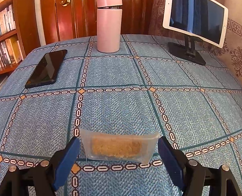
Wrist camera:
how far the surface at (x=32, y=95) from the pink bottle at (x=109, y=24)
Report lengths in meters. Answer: Estimated: 0.238 m.
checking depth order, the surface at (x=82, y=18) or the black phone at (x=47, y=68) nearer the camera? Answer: The black phone at (x=47, y=68).
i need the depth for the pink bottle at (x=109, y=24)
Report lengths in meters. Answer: Approximately 0.267 m.
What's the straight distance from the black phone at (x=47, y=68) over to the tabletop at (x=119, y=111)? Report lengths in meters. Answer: About 0.205 m apart.
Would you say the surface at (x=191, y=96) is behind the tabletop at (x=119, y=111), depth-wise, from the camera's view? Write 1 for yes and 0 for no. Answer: 1
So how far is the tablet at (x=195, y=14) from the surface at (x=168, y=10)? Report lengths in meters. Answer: Just about 0.090 m.
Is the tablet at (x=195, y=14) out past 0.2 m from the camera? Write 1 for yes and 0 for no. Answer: 1
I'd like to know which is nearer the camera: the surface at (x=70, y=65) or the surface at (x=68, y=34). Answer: The surface at (x=70, y=65) is the nearer one.
